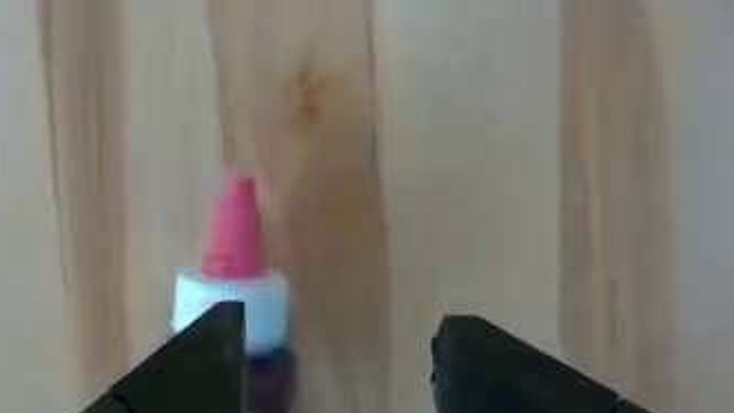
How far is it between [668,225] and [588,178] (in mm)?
25

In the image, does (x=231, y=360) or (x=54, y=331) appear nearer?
(x=231, y=360)

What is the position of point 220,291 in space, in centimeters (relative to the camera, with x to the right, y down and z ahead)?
(-3.7, 2.1, 17.5)

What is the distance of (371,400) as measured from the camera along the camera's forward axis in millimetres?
201

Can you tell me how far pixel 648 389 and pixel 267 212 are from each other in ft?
0.383

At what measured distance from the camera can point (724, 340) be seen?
8.23 inches

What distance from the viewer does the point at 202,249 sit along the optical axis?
19.1 cm

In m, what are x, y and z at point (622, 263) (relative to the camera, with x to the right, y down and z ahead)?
(0.068, 0.015, 0.203)

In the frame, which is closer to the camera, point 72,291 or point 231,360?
point 231,360

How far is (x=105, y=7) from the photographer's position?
179mm

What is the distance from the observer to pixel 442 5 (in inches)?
7.39

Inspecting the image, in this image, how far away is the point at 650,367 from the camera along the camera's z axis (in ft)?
0.683

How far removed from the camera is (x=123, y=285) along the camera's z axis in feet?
0.622

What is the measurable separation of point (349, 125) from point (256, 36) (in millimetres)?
33

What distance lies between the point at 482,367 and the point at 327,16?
0.397 ft

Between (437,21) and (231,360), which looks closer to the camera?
(231,360)

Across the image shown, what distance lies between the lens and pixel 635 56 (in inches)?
7.67
